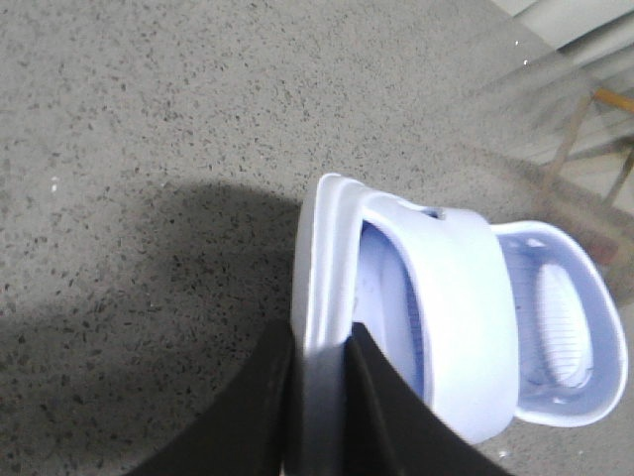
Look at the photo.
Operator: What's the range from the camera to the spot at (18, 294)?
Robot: about 15.4 centimeters
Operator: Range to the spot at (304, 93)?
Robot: about 28.4 centimeters
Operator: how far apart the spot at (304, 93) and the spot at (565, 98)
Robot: about 55.6 centimeters
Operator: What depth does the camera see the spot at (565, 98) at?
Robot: about 69.8 centimeters
